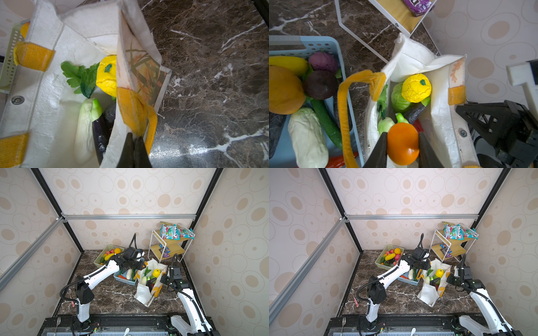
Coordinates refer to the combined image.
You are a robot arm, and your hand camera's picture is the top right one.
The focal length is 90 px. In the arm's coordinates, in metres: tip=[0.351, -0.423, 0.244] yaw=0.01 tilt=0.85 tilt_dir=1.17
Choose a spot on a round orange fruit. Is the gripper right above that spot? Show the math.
Round orange fruit: pixel (402, 147)
Spot straight below the gripper: (401, 138)
Offset right in the image ≈ -0.006 m
Offset up in the image ≈ -0.002 m
Image right, in the arm's axes = (cos(yaw), sin(yaw)) = (cos(0.01), sin(0.01)) = (1.000, 0.010)
Image up, in the arm's axes = (-sin(yaw), cos(yaw)) = (-0.010, 1.000)
Move = offset right × image right + offset up × image up = -0.006 × (1.000, 0.010) + (-0.002) × (-0.010, 1.000) = (-0.006, -0.002) m
Target = tip + move = (0.351, -0.423) + (-0.006, -0.002) = (0.345, -0.425) m
Length of the move = √((-0.006)² + (-0.002)²) = 0.006 m
Lined up (within 0.02 m)? 0.006 < 0.02, so yes
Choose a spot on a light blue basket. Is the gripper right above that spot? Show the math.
Light blue basket: pixel (337, 48)
Spot straight below the gripper: (401, 138)
Offset right in the image ≈ -0.101 m
Offset up in the image ≈ 0.162 m
Image right, in the arm's axes = (cos(yaw), sin(yaw)) = (cos(0.01), sin(0.01)) = (1.000, 0.010)
Image up, in the arm's axes = (-sin(yaw), cos(yaw)) = (-0.010, 1.000)
Move = offset right × image right + offset up × image up = -0.101 × (1.000, 0.010) + 0.162 × (-0.010, 1.000) = (-0.103, 0.161) m
Target = tip + move = (0.351, -0.423) + (-0.103, 0.161) = (0.248, -0.262) m
Length of the move = √((-0.103)² + 0.161²) = 0.191 m
Lined up (within 0.02 m)? 0.191 ≥ 0.02, so no
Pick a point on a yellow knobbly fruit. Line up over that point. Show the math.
Yellow knobbly fruit: pixel (416, 87)
Spot straight below the gripper: (401, 138)
Offset right in the image ≈ 0.072 m
Offset up in the image ≈ 0.075 m
Image right, in the arm's axes = (cos(yaw), sin(yaw)) = (cos(0.01), sin(0.01)) = (1.000, 0.010)
Image up, in the arm's axes = (-sin(yaw), cos(yaw)) = (-0.010, 1.000)
Move = offset right × image right + offset up × image up = 0.072 × (1.000, 0.010) + 0.075 × (-0.010, 1.000) = (0.071, 0.076) m
Target = tip + move = (0.351, -0.423) + (0.071, 0.076) = (0.422, -0.347) m
Length of the move = √(0.071² + 0.076²) = 0.104 m
Lined up before the move (within 0.02 m)? 0.104 ≥ 0.02, so no
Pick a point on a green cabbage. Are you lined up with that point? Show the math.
Green cabbage: pixel (398, 99)
Spot straight below the gripper: (401, 138)
Offset right in the image ≈ 0.059 m (measured in the arm's xy plane; from this camera angle, the point appears left of the landing spot)
Offset up in the image ≈ 0.059 m
Image right, in the arm's axes = (cos(yaw), sin(yaw)) = (cos(0.01), sin(0.01)) = (1.000, 0.010)
Image up, in the arm's axes = (-sin(yaw), cos(yaw)) = (-0.010, 1.000)
Move = offset right × image right + offset up × image up = 0.059 × (1.000, 0.010) + 0.059 × (-0.010, 1.000) = (0.058, 0.060) m
Target = tip + move = (0.351, -0.423) + (0.058, 0.060) = (0.409, -0.363) m
Length of the move = √(0.058² + 0.060²) = 0.083 m
Lined up (within 0.02 m)? 0.083 ≥ 0.02, so no
